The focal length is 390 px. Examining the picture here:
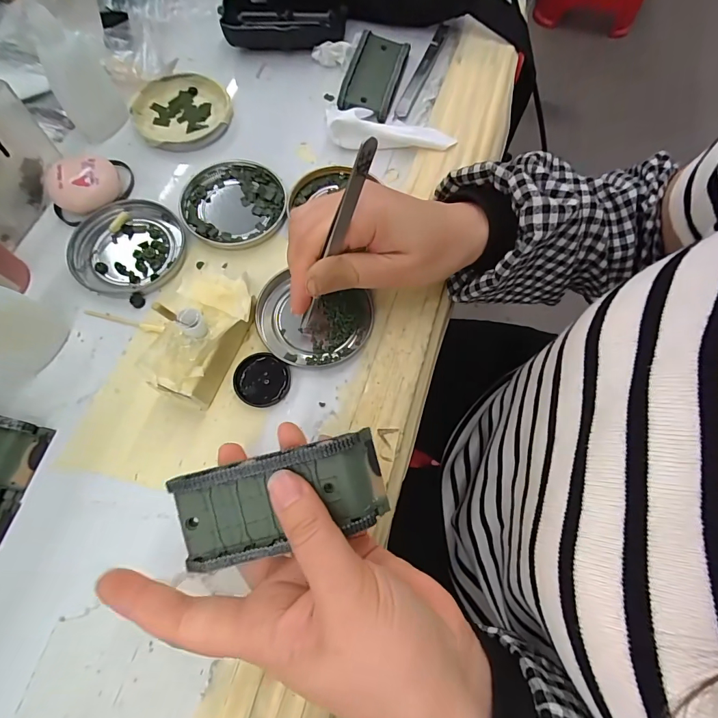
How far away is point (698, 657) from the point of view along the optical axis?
116mm

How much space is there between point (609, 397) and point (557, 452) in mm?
36

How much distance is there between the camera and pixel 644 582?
13.8 centimetres

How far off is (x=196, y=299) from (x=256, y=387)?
0.218 ft

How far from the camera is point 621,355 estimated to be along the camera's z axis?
18.1cm

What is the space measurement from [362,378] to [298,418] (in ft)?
0.164

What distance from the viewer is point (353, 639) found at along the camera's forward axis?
0.142 m

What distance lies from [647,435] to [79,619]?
29.6 cm

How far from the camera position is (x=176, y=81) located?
0.345 metres

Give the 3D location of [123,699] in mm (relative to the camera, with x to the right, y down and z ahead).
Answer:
(-121, 175, 201)

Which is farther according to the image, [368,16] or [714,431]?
[368,16]

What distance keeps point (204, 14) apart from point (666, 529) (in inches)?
20.59

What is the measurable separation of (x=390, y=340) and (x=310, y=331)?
5.6cm

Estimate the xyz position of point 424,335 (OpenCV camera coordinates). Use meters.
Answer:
(0.047, -0.017, 0.276)

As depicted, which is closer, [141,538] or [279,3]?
[141,538]

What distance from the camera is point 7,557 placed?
221 mm

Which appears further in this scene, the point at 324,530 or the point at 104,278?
the point at 104,278

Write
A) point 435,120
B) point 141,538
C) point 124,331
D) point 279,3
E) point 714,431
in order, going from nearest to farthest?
point 714,431
point 141,538
point 124,331
point 435,120
point 279,3

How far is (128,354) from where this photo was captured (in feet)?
0.864

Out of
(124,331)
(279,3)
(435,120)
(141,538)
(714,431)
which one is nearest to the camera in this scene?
(714,431)

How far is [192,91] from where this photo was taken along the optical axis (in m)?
0.347

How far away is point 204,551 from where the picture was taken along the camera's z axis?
0.598 ft

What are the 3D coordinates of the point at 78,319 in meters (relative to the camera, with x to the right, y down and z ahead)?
(-0.194, -0.027, 0.271)
